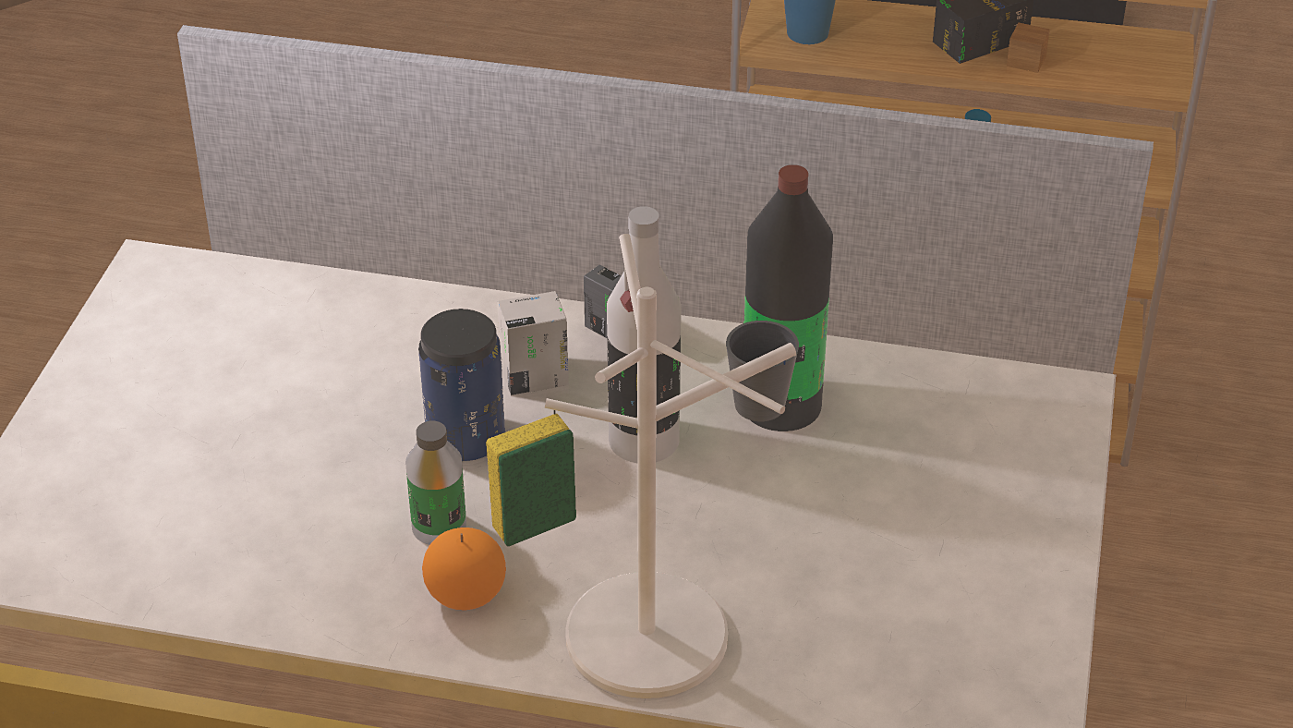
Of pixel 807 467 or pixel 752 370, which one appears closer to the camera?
pixel 752 370

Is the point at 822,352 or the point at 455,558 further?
the point at 822,352

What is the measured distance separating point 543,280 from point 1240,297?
161.2cm

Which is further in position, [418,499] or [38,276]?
[38,276]

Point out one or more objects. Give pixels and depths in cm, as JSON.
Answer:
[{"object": "box", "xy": [533, 343], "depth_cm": 243.8}, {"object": "jar", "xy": [463, 379], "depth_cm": 231.7}]

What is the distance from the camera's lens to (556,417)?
2027 mm

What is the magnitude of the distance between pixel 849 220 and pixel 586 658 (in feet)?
2.632

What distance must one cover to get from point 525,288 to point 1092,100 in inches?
35.53

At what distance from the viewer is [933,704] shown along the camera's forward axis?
2.146 metres

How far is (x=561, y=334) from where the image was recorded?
244.2 cm

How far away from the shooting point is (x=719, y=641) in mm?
2188

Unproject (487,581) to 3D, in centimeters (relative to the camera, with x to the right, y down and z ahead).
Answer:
(-15.5, 21.2, 219.8)

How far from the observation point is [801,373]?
2385 millimetres

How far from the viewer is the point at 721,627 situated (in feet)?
7.223

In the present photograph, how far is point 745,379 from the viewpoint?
2.082 meters

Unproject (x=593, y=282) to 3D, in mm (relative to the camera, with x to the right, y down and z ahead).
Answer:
(-59, -91, 2513)

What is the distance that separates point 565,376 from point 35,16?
2629 millimetres

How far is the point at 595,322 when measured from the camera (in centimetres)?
255.1
